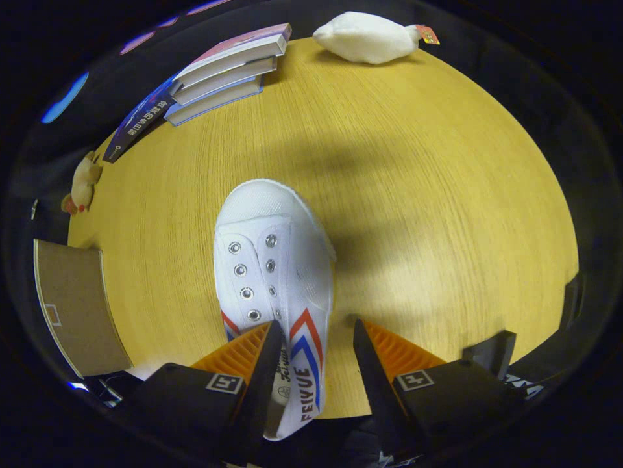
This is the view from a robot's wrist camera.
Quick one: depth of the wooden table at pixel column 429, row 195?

16.6 cm

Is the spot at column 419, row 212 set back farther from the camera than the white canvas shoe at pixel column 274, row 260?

Yes

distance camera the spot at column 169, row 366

6.3 cm

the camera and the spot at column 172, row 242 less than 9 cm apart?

No

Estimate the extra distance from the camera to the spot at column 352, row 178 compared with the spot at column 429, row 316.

3.7 cm

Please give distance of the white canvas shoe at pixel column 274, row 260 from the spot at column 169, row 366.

9.8 cm

